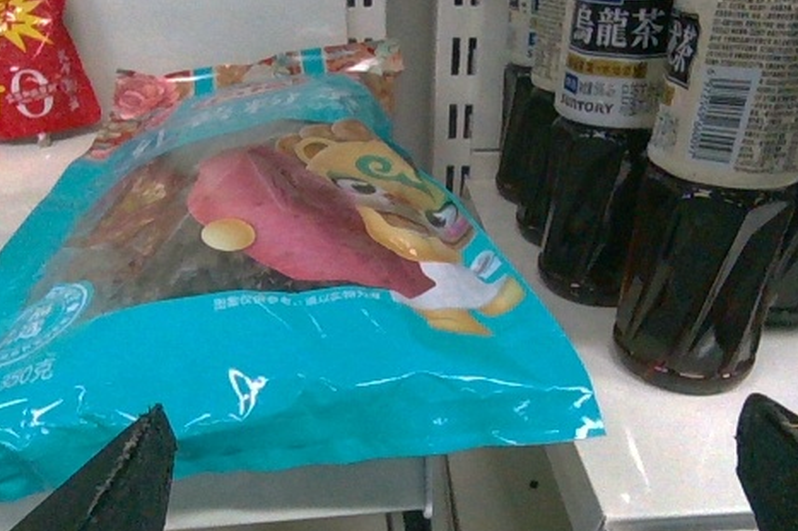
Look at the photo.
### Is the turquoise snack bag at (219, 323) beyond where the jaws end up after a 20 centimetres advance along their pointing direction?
No

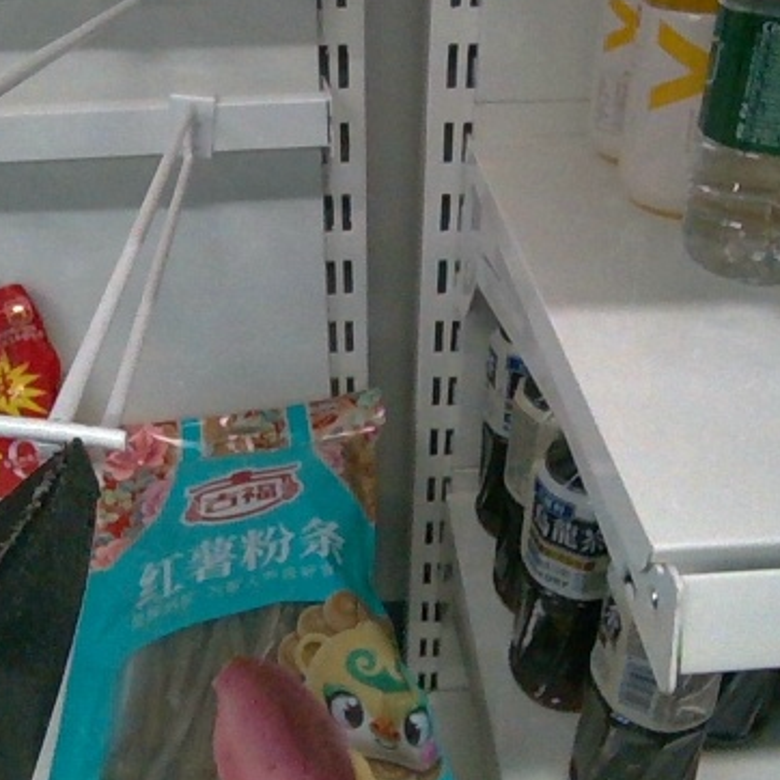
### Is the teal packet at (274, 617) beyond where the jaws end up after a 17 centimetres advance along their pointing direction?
Yes

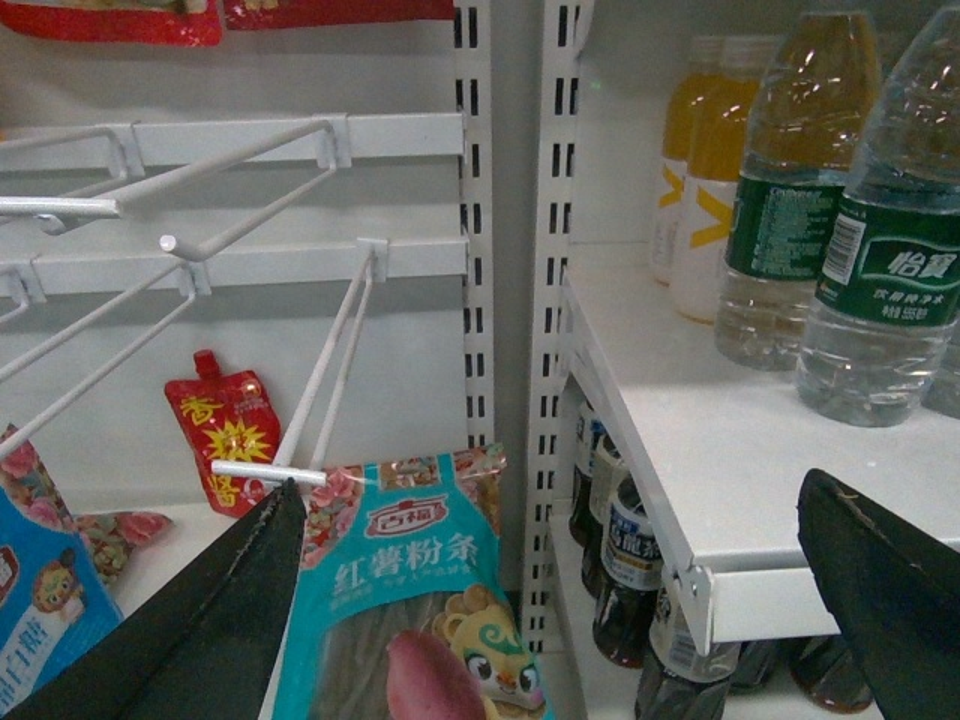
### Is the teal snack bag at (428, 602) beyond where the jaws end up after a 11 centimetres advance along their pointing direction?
Yes

